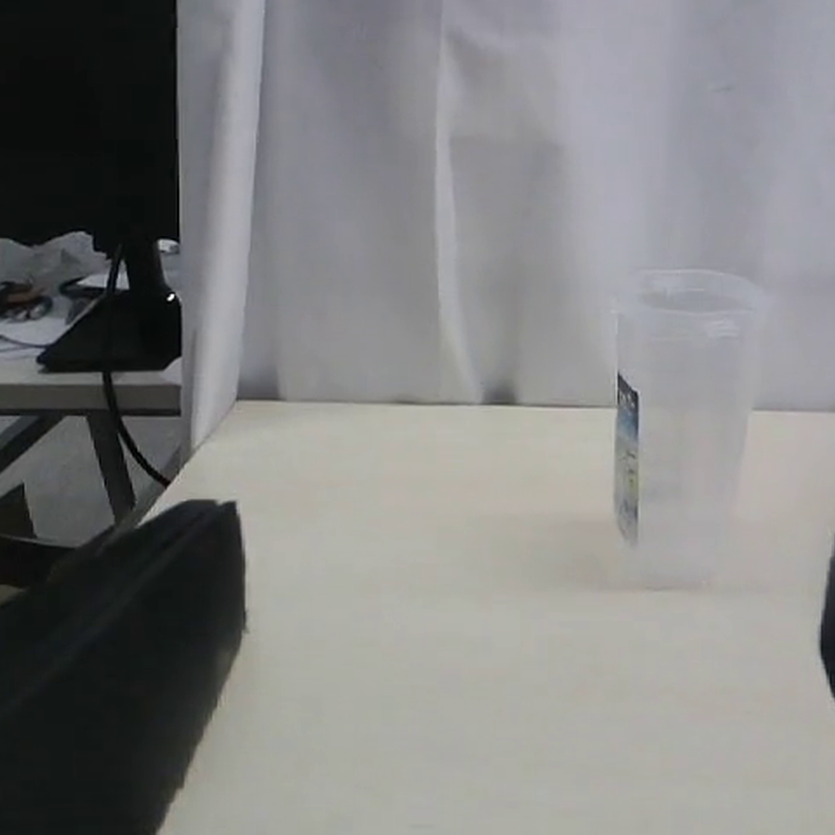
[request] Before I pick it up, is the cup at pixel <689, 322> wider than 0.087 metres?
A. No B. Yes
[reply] A
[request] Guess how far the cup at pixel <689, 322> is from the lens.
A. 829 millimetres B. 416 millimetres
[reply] B
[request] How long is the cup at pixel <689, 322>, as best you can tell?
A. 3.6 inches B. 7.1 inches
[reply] B
